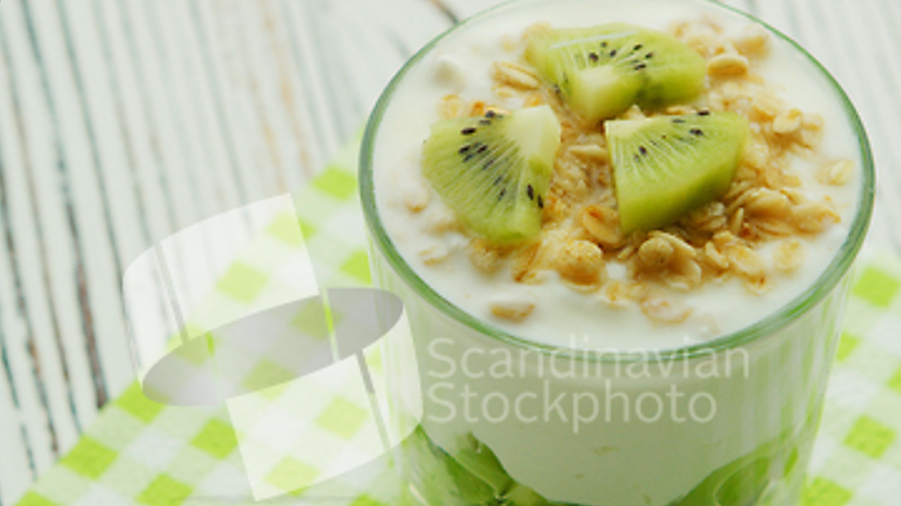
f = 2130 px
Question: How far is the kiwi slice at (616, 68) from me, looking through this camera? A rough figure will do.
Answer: 34 cm

